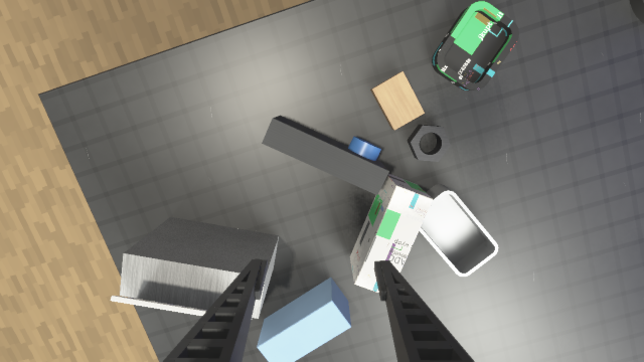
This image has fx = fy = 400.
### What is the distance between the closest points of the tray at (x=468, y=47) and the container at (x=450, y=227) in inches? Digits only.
4.3

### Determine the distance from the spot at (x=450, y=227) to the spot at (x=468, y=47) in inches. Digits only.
8.0

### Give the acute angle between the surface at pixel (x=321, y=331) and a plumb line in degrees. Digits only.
90

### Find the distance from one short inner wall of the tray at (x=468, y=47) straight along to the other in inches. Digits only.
2.6

